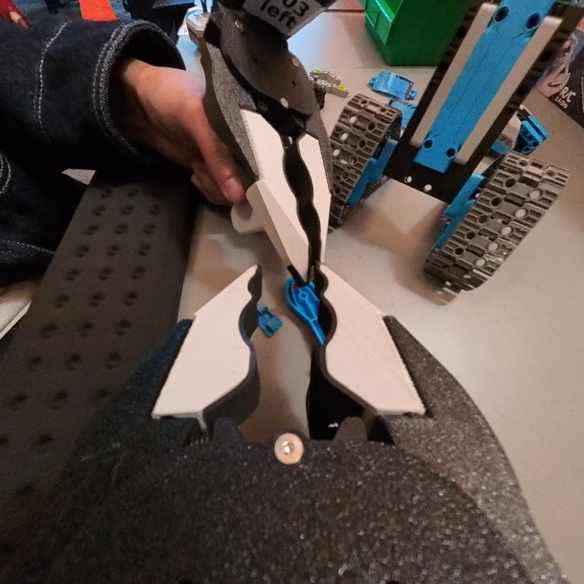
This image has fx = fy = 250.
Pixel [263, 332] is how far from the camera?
It's roughly 7.3 in from the lens.
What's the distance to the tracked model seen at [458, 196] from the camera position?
I'd estimate 7.1 in.
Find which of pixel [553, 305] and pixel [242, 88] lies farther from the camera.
Pixel [553, 305] is farther.
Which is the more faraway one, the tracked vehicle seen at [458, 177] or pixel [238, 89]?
The tracked vehicle seen at [458, 177] is farther.
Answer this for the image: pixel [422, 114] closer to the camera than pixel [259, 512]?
No
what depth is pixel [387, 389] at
The camera is 2.7 in from pixel [387, 389].
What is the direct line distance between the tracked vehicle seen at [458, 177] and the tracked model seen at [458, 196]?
I'd say 0.5 in.
